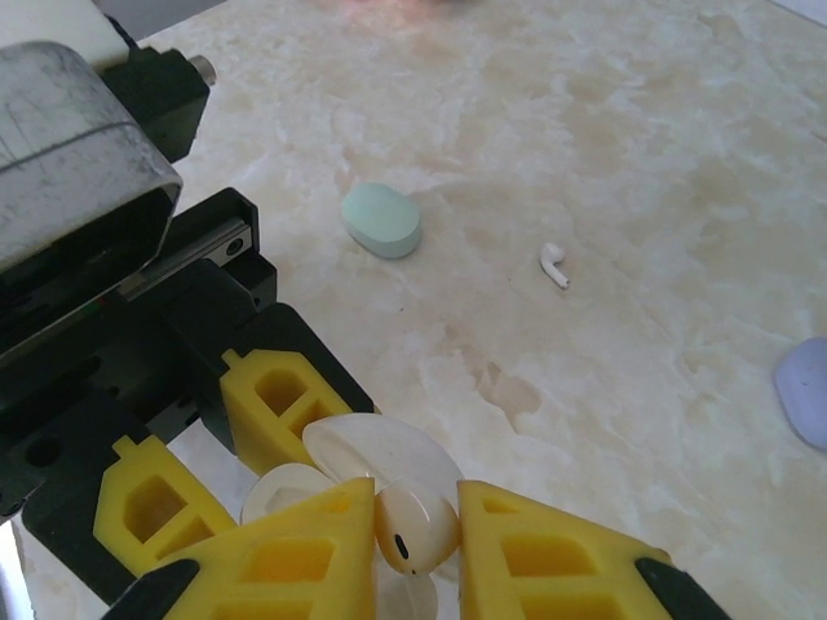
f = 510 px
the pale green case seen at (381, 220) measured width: 6.1 centimetres.
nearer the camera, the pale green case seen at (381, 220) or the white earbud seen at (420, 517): The white earbud.
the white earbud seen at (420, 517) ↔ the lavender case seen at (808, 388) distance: 27.1 centimetres.
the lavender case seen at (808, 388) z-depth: 26.2 centimetres.
